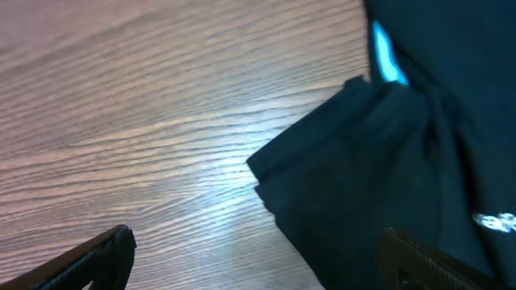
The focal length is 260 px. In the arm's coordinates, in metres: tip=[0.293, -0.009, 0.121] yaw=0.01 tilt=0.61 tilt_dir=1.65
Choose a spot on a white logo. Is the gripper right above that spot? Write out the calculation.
White logo: at (502, 222)
Going straight down, the gripper lands at: (263, 211)
Gap right in the picture ≈ 0.181 m
Gap up in the picture ≈ -0.006 m
Picture right, in the arm's axes = (cos(yaw), sin(yaw)) = (cos(0.01), sin(0.01)) = (1.000, 0.010)
Picture up, in the arm's axes = (-sin(yaw), cos(yaw)) = (-0.010, 1.000)
Move = gap right * picture right + gap up * picture up = 0.181 * (1.000, 0.010) + (-0.006) * (-0.010, 1.000) = (0.181, -0.004) m
Target = tip + move = (0.293, -0.009) + (0.181, -0.004) = (0.474, -0.013) m
Distance to move = sqrt(0.181^2 + (-0.004)^2) = 0.181 m
Lined up (within 0.02 m)? 0.181 >= 0.02, so no
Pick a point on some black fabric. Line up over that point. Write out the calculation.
Black fabric: at (395, 160)
Going straight down, the gripper lands at: (263, 211)
Gap right in the picture ≈ 0.112 m
Gap up in the picture ≈ 0.044 m
Picture right, in the arm's axes = (cos(yaw), sin(yaw)) = (cos(0.01), sin(0.01)) = (1.000, 0.010)
Picture up, in the arm's axes = (-sin(yaw), cos(yaw)) = (-0.010, 1.000)
Move = gap right * picture right + gap up * picture up = 0.112 * (1.000, 0.010) + 0.044 * (-0.010, 1.000) = (0.112, 0.045) m
Target = tip + move = (0.293, -0.009) + (0.112, 0.045) = (0.405, 0.036) m
Distance to move = sqrt(0.112^2 + 0.045^2) = 0.121 m
Already lined up (within 0.02 m)? 0.121 >= 0.02, so no
